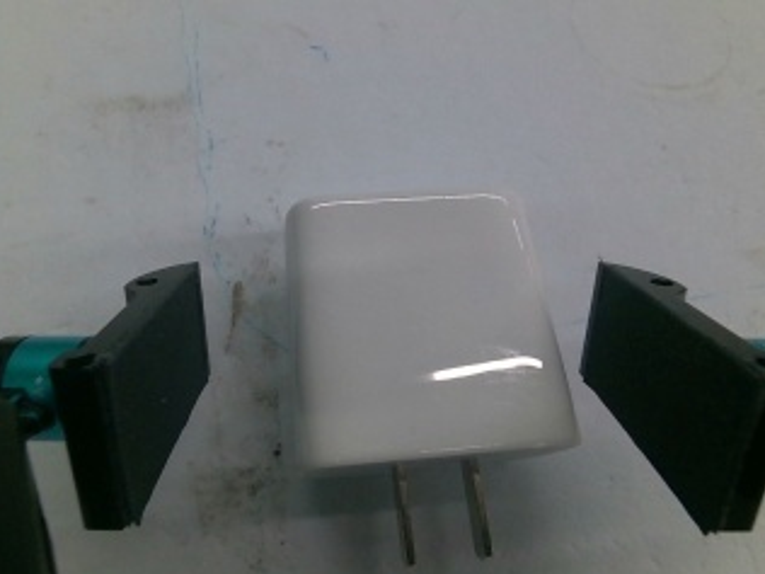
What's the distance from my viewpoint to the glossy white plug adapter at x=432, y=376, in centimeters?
Estimated at 8.6 cm.
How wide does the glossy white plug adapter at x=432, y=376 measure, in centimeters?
4.4 cm or so.
